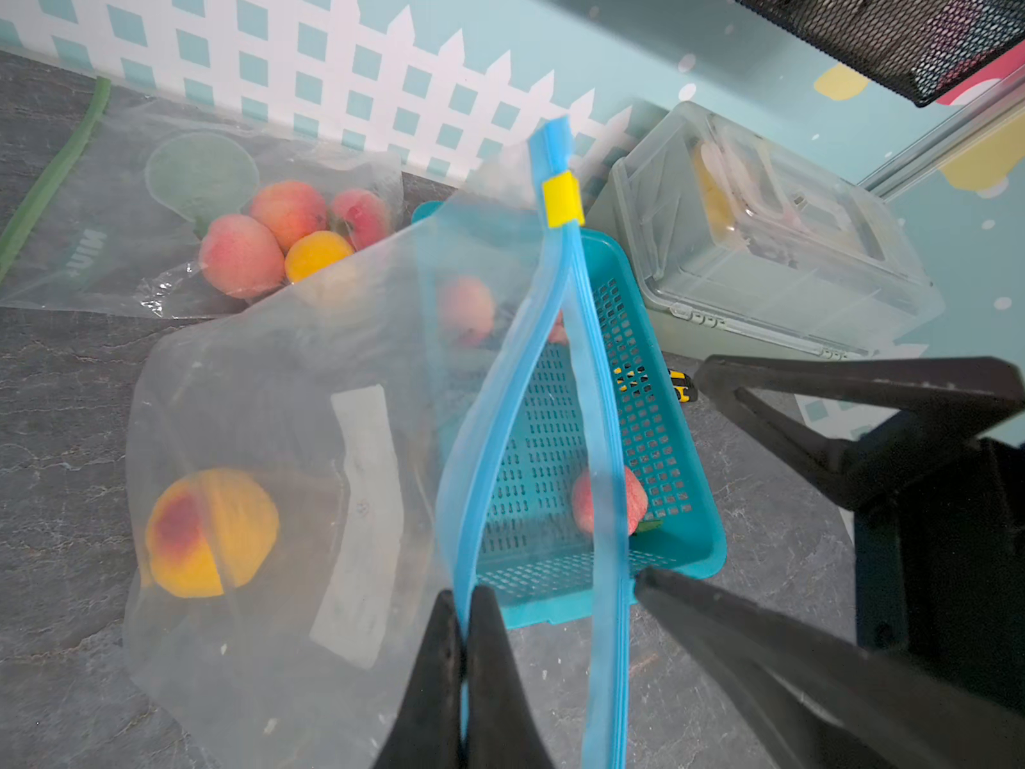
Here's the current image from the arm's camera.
open gripper how much for the peach seen at (237, 254)?
6.7 cm

